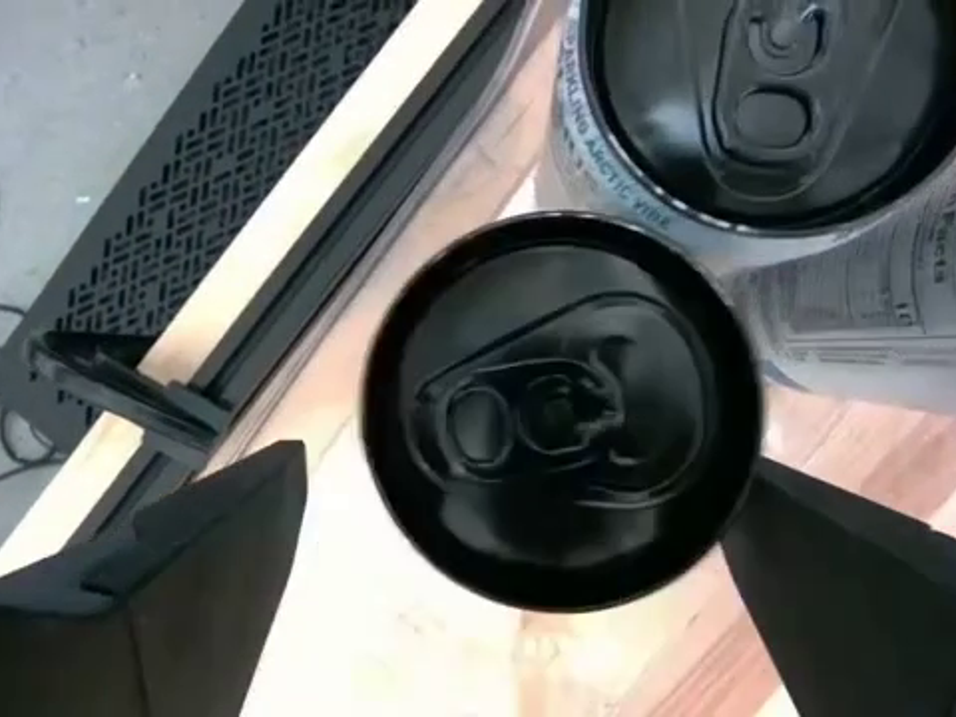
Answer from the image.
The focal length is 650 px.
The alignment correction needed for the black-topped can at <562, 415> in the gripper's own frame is 0.00 m right and 0.02 m up.
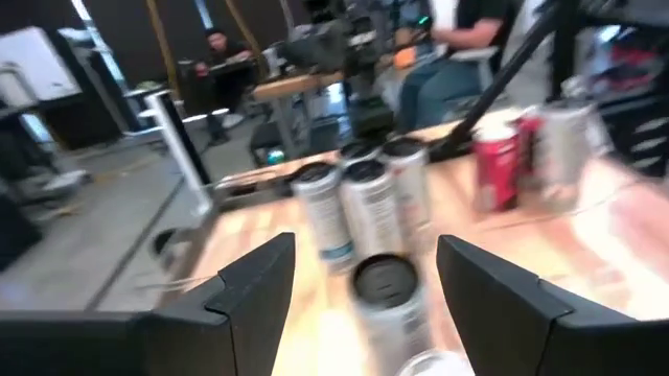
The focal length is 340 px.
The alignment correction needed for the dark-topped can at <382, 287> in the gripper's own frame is 0.02 m right and 0.09 m down.
